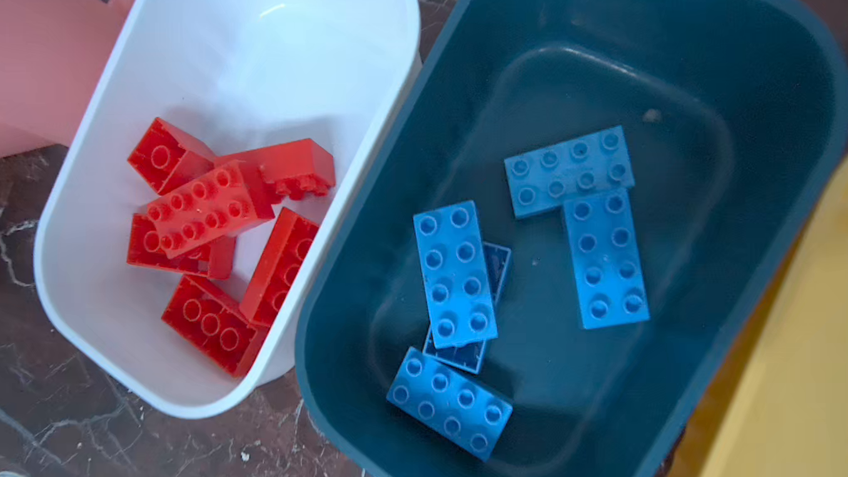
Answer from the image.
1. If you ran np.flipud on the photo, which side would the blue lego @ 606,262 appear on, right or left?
right
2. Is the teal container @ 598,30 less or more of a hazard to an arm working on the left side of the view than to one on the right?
less
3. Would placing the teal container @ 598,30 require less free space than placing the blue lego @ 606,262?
no
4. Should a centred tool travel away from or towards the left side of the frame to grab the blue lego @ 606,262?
away from
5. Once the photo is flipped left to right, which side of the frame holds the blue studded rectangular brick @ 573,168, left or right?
left
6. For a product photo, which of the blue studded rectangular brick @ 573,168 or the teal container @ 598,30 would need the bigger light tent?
the teal container
